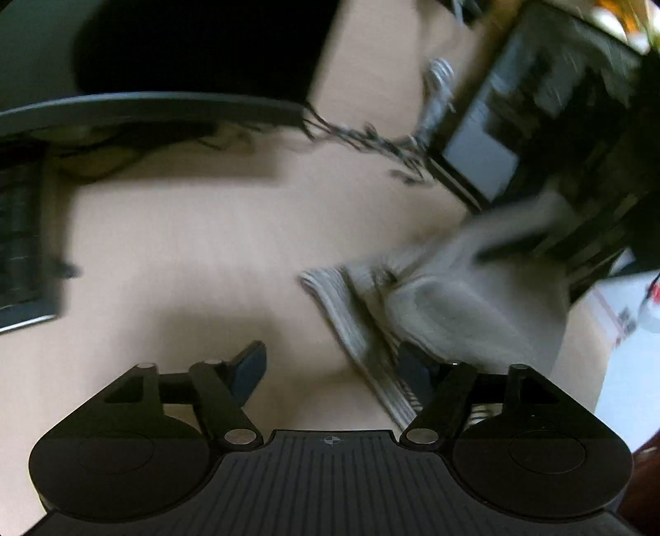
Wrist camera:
### I'd like to know how much farther point column 338, row 78 is than point column 326, row 201 from where the camera is. Give it in cm. Answer in a sentence.
Point column 338, row 78 is farther by 9.8 cm.

### Figure out the depth difference between point column 445, row 173 and the closer point column 150, row 220
Give it in cm. Tell me briefly.
Roughly 29.4 cm.

### Say the depth of point column 484, row 29. Give it in cm. Answer in a sentence.
The camera is 40.0 cm from point column 484, row 29.

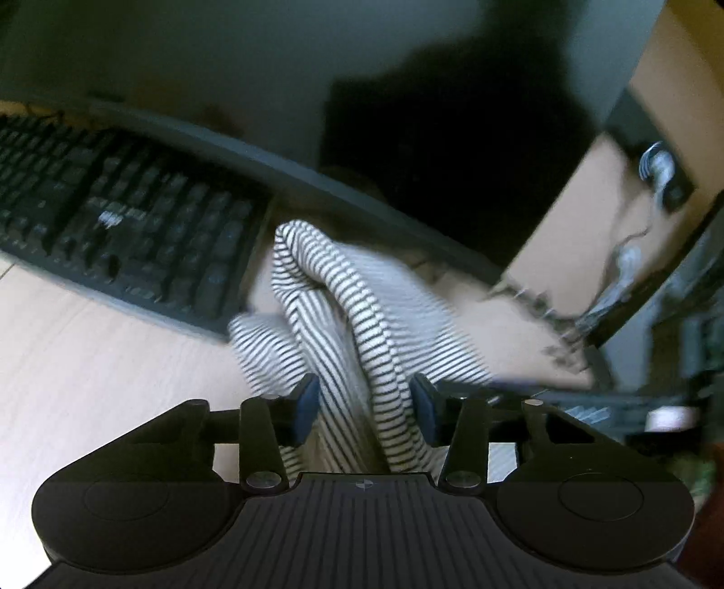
### I'd like to know how much farther point column 497, row 331 is than point column 223, row 236 from where the camera is. Give it in cm. Answer in a sentence.
Point column 497, row 331 is farther by 17.8 cm.

### Figure out the depth difference between point column 623, row 296 and the closer point column 532, row 562
Give it in cm. Tell me briefly.
Roughly 43.1 cm.

### Say the depth of point column 210, row 345. Give it in cm. Answer in a sentence.
The camera is 20.8 cm from point column 210, row 345.

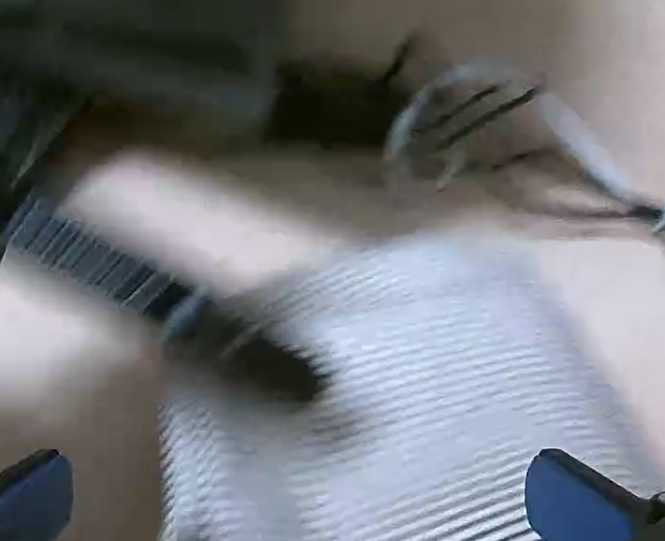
### I'd like to know how much farther point column 286, row 264 is than point column 156, row 39 from where the camera is. Give it in cm. Answer in a sentence.
Point column 286, row 264 is farther by 7.8 cm.

### Say the depth of point column 110, row 211. Give it in cm. Answer in a sentence.
The camera is 44.1 cm from point column 110, row 211.

